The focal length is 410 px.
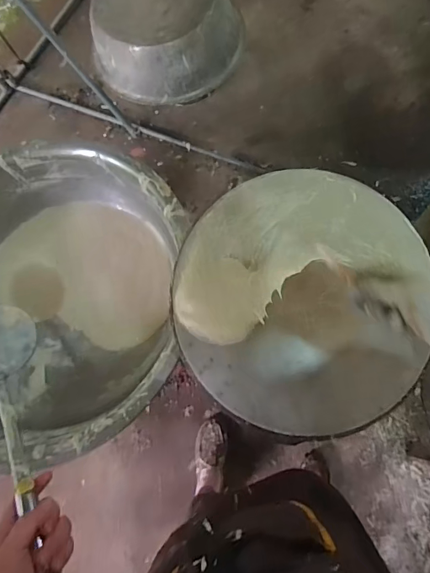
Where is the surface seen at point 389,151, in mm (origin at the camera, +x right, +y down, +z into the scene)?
(740, -566, 1575)

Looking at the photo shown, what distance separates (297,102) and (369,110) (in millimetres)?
309

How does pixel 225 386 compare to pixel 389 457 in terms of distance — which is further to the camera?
pixel 389 457

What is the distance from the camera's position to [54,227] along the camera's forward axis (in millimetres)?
931

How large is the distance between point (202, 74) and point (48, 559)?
1303 millimetres

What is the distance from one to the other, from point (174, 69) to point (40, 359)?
37.18 inches

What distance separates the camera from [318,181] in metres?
0.638

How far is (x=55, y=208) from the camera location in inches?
36.91

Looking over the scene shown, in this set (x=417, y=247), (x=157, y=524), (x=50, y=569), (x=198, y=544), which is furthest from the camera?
(x=157, y=524)

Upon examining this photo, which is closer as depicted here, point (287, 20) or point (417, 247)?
point (417, 247)

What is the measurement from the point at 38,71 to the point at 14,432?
1823 millimetres

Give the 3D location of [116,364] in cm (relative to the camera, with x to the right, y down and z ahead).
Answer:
(-19.2, 14.7, 88.2)

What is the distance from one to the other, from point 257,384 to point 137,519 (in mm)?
1002

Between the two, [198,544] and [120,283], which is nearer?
[198,544]

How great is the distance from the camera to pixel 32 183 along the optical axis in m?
0.883

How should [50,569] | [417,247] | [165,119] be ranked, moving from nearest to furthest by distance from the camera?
[50,569] < [417,247] < [165,119]

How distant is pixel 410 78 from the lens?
58.74 inches

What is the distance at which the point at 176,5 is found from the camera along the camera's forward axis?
3.891 ft

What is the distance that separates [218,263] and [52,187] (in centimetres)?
48.8

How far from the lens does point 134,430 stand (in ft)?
4.669

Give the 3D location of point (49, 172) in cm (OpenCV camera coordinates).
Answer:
(-34.4, -24.4, 86.9)

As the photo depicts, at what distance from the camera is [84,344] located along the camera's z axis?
0.902 meters

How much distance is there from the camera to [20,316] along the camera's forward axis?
620mm
